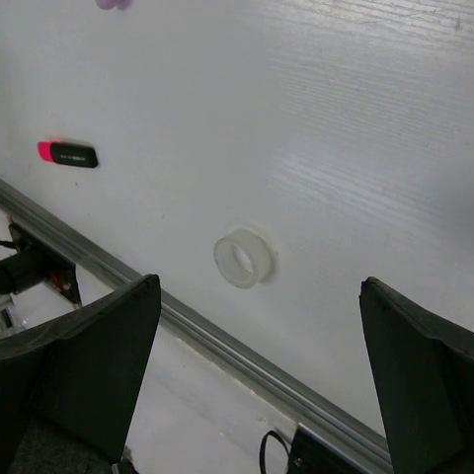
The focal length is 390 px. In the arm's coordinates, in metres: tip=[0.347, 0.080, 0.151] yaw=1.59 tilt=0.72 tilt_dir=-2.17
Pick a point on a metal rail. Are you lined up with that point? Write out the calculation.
Metal rail: at (343, 434)
Where the gripper would land if lowered straight down: (389, 184)
Gap right in the picture ~ -0.011 m
Gap up in the picture ~ -0.265 m
Picture right, in the arm's axes = (cos(yaw), sin(yaw)) = (cos(1.59), sin(1.59)) = (-0.019, 1.000)
Picture up, in the arm's axes = (-sin(yaw), cos(yaw)) = (-1.000, -0.019)
Move = gap right * picture right + gap up * picture up = -0.011 * (-0.019, 1.000) + (-0.265) * (-1.000, -0.019) = (0.265, -0.006) m
New position = tip + move = (0.347, 0.080) + (0.265, -0.006) = (0.612, 0.074) m
Distance to move = sqrt(0.265**2 + (-0.006)**2) = 0.265 m
Lined up (within 0.02 m)? 0.265 >= 0.02, so no
